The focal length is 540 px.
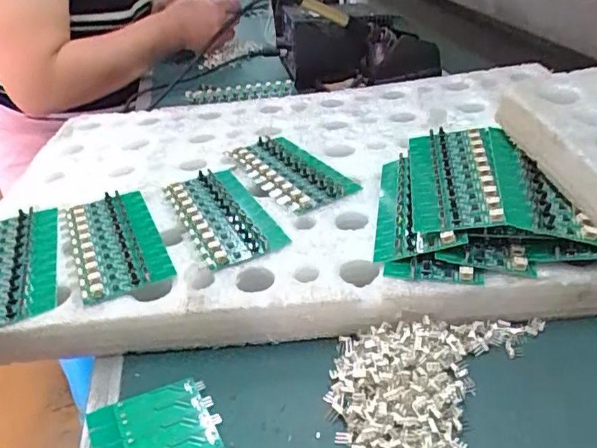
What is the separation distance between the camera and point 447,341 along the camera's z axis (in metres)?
0.333

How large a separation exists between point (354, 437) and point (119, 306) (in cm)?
17.0

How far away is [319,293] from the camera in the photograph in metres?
0.346

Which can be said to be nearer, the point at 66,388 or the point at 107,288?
the point at 107,288

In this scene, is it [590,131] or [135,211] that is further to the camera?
[135,211]

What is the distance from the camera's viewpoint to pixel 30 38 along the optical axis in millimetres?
759

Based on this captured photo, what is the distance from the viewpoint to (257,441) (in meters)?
0.299

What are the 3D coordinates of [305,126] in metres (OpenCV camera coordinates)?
(0.007, -0.102, 0.570)

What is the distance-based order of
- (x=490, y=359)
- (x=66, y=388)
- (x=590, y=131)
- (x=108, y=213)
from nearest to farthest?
(x=490, y=359) → (x=590, y=131) → (x=108, y=213) → (x=66, y=388)

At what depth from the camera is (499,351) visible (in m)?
0.333

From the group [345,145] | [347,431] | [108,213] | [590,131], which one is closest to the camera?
[347,431]

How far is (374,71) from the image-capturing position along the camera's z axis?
2.355 feet

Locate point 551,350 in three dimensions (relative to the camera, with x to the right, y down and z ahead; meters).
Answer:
(0.156, 0.078, 0.334)

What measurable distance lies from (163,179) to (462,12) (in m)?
0.755

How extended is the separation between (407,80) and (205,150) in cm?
26.8

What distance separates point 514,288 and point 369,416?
0.399ft

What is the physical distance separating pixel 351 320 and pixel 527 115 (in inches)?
7.81

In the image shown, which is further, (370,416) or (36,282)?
(36,282)

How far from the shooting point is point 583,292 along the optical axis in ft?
1.102

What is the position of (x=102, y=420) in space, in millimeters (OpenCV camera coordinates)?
(-110, 110, 306)

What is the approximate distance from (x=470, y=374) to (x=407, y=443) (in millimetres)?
66

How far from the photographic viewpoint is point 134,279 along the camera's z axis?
1.213 feet

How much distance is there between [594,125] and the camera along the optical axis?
37.1cm
